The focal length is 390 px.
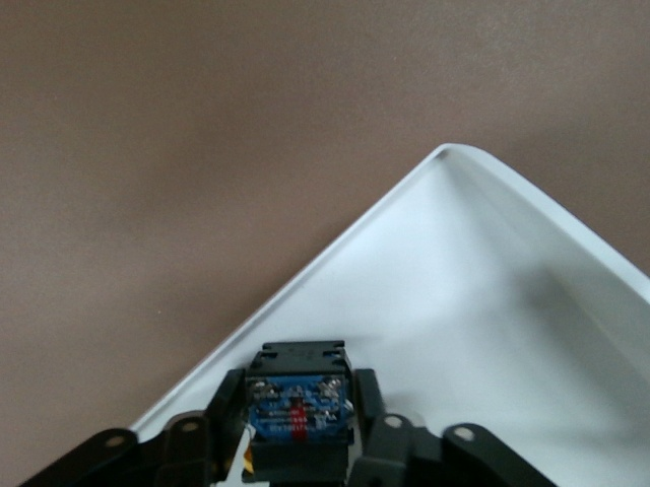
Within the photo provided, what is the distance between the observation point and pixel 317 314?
0.696 ft

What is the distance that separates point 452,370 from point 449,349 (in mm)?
13

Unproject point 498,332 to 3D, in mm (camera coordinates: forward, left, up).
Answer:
(241, -105, -54)

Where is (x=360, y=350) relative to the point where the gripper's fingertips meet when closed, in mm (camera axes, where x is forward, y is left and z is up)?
(52, -29, 2)

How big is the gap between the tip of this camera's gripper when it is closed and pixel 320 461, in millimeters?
40

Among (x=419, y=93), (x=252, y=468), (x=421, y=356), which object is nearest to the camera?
(x=252, y=468)

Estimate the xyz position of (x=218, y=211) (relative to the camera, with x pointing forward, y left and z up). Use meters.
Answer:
(0.225, 0.062, 0.019)

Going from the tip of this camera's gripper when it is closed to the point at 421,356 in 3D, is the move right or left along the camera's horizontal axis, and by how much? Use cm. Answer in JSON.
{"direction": "right", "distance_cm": 6.6}

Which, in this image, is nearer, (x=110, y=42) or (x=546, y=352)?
(x=110, y=42)

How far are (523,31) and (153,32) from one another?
0.645 ft

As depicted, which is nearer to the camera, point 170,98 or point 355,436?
point 355,436

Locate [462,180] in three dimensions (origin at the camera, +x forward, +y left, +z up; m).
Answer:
(0.213, -0.073, 0.035)

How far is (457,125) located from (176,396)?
8.93 inches

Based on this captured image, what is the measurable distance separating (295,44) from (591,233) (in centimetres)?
19.5

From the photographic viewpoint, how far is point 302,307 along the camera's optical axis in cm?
21.4

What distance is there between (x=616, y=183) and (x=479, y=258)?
0.08 meters

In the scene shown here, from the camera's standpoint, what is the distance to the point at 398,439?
10.7 cm

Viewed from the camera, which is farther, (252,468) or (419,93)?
(419,93)

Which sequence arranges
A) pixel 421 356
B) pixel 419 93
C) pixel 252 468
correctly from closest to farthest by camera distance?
pixel 252 468, pixel 419 93, pixel 421 356

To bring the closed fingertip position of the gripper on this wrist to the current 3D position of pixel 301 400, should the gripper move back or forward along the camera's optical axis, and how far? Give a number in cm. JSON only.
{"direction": "back", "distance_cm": 3.8}

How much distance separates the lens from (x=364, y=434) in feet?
0.41

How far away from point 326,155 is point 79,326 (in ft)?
0.60

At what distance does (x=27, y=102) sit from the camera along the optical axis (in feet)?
0.73

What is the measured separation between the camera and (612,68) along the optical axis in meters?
0.20

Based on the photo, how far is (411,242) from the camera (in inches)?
8.75

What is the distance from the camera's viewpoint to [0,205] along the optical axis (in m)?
0.23

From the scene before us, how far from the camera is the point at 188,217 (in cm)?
22.7
